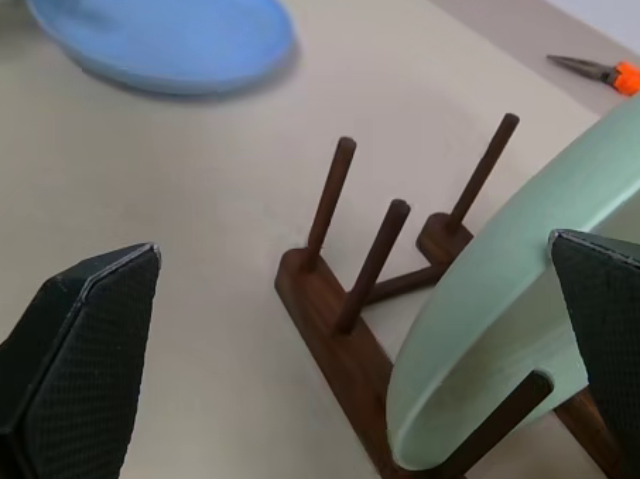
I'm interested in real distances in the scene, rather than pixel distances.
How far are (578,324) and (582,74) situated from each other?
0.55 m

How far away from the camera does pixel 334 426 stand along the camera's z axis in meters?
0.24

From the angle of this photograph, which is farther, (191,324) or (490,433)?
(191,324)

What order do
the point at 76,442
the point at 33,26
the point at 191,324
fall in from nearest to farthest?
the point at 76,442, the point at 191,324, the point at 33,26

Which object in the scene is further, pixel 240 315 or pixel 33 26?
pixel 33 26

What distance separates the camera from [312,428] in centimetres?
23.4

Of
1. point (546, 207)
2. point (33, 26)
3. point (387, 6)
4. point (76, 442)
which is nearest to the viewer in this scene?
point (76, 442)

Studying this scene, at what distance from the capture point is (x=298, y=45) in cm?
46.8

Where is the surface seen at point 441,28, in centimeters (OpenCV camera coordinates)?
(12.5, -21.7, 57.2)

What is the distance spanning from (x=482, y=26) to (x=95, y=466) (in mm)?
630

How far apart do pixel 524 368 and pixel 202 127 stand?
10.28 inches

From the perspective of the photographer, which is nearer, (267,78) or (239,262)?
(239,262)

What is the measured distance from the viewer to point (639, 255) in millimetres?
84

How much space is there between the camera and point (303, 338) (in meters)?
0.26

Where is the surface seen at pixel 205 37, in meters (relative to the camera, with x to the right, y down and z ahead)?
(-0.088, -0.155, 0.421)

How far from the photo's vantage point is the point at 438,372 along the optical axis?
121mm

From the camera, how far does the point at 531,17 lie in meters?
0.66

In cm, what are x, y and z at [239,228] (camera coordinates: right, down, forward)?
(-4.4, -0.6, 30.5)

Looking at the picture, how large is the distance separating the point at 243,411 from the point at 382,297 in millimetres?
94

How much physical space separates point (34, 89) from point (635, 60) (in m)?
0.60

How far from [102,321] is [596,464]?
24.7 cm

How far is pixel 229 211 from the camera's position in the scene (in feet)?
1.03

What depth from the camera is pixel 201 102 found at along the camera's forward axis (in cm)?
37.7
